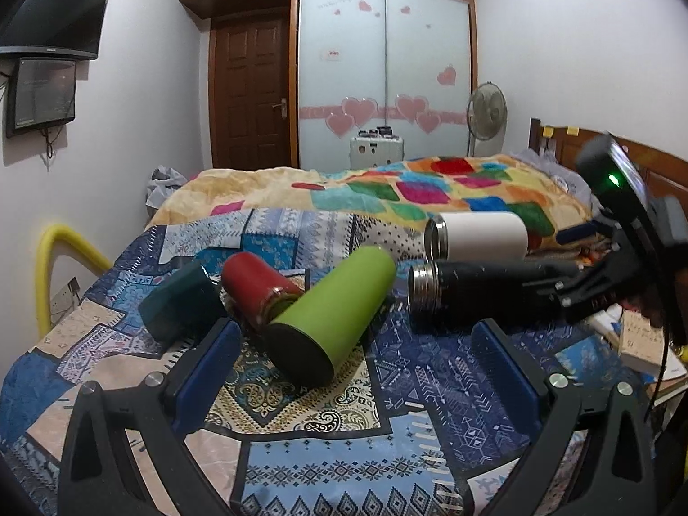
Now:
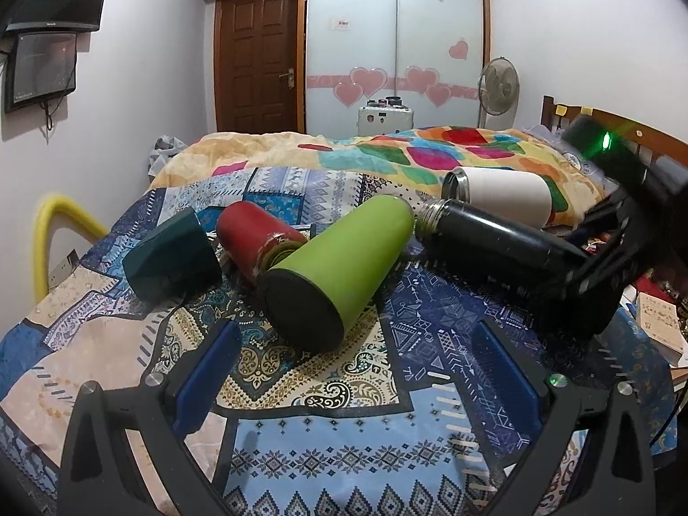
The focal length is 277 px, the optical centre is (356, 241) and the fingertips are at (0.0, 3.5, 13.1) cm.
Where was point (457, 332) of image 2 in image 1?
[432, 367]
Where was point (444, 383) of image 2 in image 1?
[418, 411]
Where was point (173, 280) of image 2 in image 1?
[185, 324]
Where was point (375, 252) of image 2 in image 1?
[360, 302]
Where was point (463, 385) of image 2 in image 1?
[435, 412]
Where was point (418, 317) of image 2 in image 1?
[399, 355]
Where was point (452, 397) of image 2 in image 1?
[425, 422]
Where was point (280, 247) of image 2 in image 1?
[279, 299]
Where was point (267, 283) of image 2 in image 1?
[270, 333]
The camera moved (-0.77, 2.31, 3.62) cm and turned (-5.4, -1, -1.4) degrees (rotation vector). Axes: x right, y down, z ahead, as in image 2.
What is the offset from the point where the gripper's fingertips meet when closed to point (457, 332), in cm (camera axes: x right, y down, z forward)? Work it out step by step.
Same point in image 1: (432, 367)
Lens distortion: noticeable, but triangulation still works here
With the camera's turn undone = (432, 367) rotated by (5.4, 1, 1.4) degrees = (432, 339)
Shift in x = 432 − 457 = -25 px
Pixels from centre = 432 − 356 = 76 px
Depth = (focal length × move right − pixels from centre × move ahead) ÷ shift = (277 × (-0.77) − 76 × 3.62) ÷ (-25) = (-213.29 − 275.12) ÷ (-25) = -488.41 ÷ (-25) = 19.5 cm
Right of the camera ≈ 7.8 cm
Down from the camera ≈ 7.0 cm
Offset = (right, down, depth) − fingertips = (7.8, 7.0, 19.5) − (0.0, 3.5, 13.1) = (7.8, 3.5, 6.4) cm
Between the fingers? no
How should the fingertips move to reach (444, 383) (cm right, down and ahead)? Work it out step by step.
Same point in image 1: (418, 411)
Lens distortion: noticeable, but triangulation still works here
With the camera's turn undone = (418, 411) rotated by (5.4, 1, 1.4) degrees = (416, 379)
Shift in x = 416 − 444 = -28 px
Pixels from centre = 416 − 356 = 60 px
Depth = (focal length × move right − pixels from centre × move ahead) ÷ shift = (277 × (-0.77) − 60 × 3.62) ÷ (-28) = (-213.29 − 217.2) ÷ (-28) = -430.49 ÷ (-28) = 15.4 cm
Right of the camera ≈ 5.6 cm
Down from the camera ≈ 9.1 cm
Offset = (right, down, depth) − fingertips = (5.6, 9.1, 15.4) − (0.0, 3.5, 13.1) = (5.6, 5.6, 2.3) cm
Between the fingers? no
